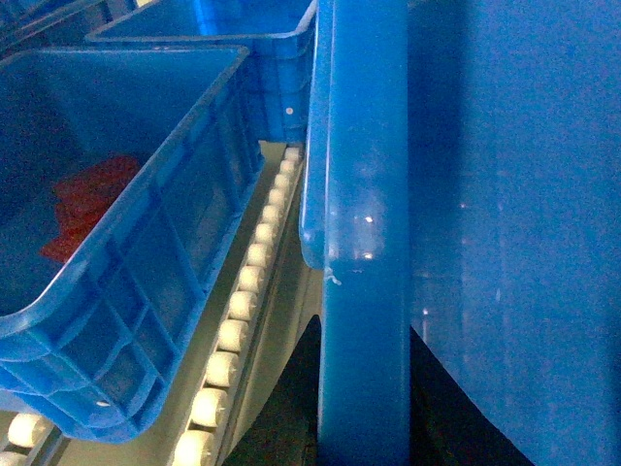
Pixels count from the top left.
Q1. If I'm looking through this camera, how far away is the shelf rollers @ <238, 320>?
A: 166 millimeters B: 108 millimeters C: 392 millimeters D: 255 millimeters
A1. C

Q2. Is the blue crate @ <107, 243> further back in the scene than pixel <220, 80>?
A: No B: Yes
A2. A

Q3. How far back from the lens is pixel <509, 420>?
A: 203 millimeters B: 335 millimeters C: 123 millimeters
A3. A

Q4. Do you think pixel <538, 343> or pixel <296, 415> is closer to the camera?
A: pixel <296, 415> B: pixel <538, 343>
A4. A

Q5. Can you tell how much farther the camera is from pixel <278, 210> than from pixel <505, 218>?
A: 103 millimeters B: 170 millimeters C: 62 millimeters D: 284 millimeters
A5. D

